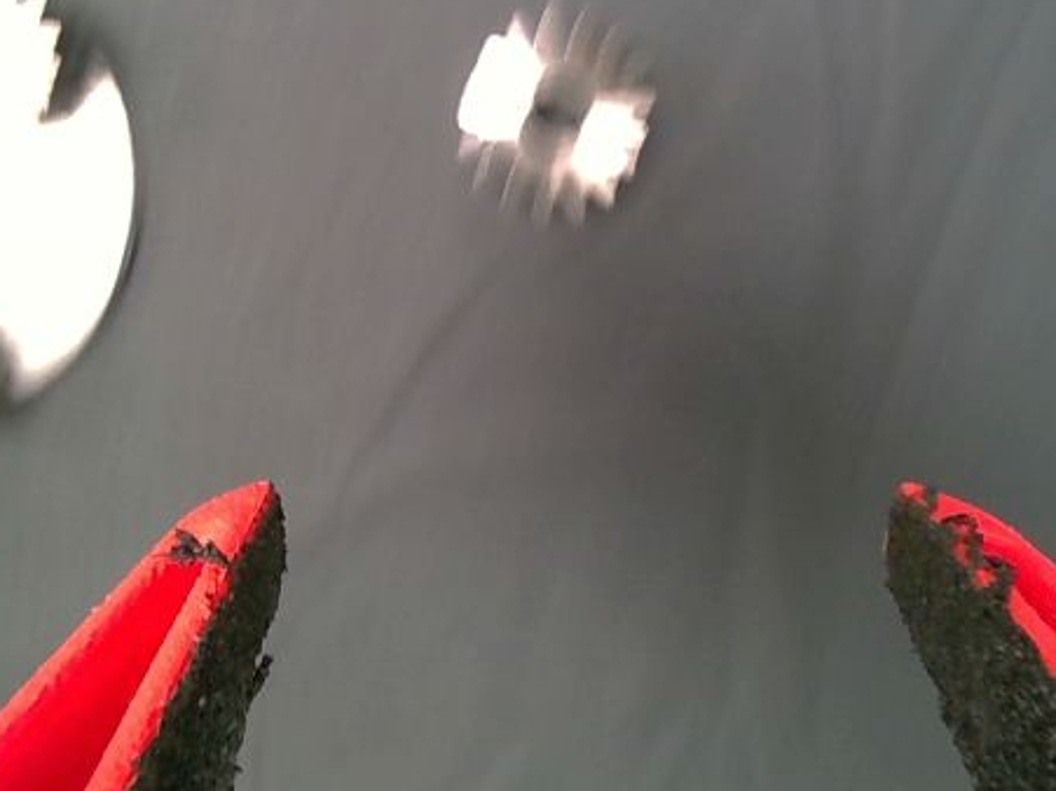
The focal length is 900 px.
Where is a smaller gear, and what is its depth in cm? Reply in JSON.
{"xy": [556, 101], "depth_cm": 26.9}
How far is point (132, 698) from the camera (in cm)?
6.7
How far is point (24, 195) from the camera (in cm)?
26.4
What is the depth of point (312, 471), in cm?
29.2
